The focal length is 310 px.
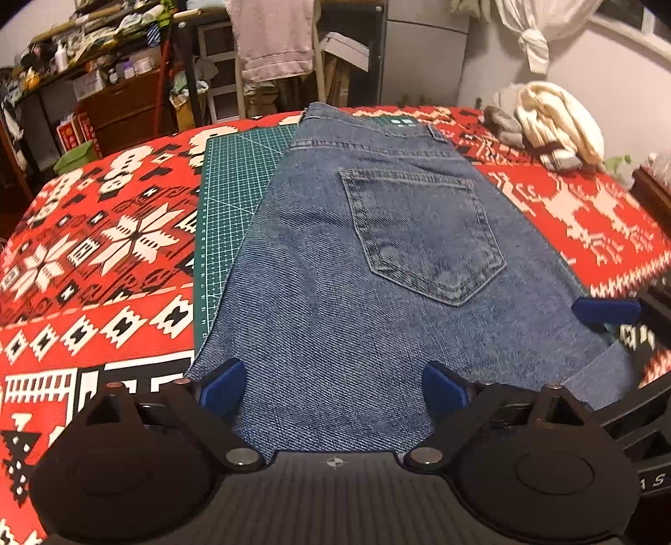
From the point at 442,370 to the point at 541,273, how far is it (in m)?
0.137

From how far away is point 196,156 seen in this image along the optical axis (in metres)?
0.334

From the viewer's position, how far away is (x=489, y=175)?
314 mm

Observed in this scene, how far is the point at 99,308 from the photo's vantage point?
19.0 centimetres

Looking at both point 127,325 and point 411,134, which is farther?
point 411,134

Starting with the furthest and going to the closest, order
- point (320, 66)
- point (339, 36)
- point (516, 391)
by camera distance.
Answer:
point (339, 36) → point (320, 66) → point (516, 391)

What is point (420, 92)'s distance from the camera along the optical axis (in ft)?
4.734

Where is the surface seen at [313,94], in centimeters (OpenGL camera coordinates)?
(-11.5, 99.7, -134.8)

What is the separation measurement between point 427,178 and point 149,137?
1700 millimetres

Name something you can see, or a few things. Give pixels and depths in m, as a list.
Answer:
- red patterned blanket (105, 252): 0.228 m
- green cutting mat (235, 180): 0.288 m

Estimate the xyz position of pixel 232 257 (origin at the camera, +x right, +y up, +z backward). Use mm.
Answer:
(-76, 25, -220)

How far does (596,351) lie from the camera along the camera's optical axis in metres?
0.158

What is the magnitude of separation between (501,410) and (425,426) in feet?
0.236

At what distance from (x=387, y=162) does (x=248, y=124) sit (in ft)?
0.846

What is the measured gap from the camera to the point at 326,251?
20.4 cm

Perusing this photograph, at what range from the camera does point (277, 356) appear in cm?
16.0

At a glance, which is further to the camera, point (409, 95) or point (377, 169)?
point (409, 95)

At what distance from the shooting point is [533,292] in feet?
0.615
